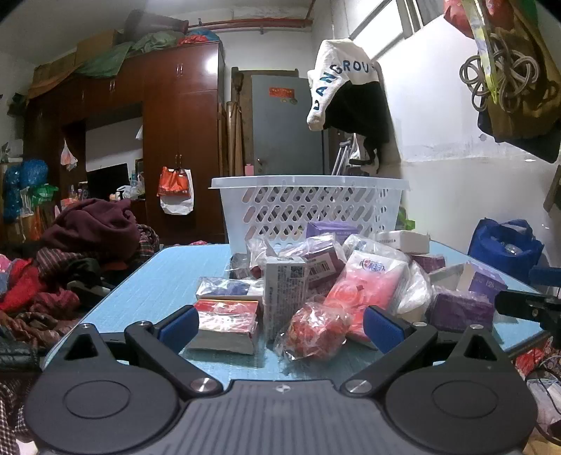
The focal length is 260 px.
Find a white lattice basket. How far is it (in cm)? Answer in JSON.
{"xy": [309, 207], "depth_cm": 33.2}
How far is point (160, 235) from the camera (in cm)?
240.5
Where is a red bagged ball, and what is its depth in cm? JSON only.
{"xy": [315, 332], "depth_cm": 16.8}
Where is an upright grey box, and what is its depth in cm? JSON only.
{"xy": [284, 290], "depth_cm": 19.6}
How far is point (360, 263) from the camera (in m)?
0.215
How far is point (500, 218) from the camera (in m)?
0.619
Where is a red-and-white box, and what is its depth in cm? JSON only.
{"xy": [226, 323], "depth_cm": 18.6}
